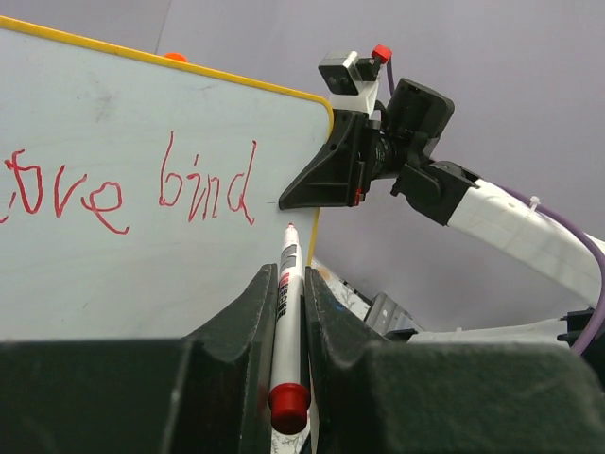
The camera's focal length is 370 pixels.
(1) Does the spot at 490,284 or the spot at 163,272 sit farther from the camera?
Solution: The spot at 490,284, it's more distant.
(2) checking depth order, the spot at 120,213 or the spot at 353,22 nearer the camera?
Solution: The spot at 120,213.
(3) Can you tell how far the spot at 342,54 is from the camera?
Solution: It's roughly 387 mm from the lens.
(4) Need to know the nearer one: the spot at 327,195 or the spot at 147,250.
Solution: That would be the spot at 147,250.
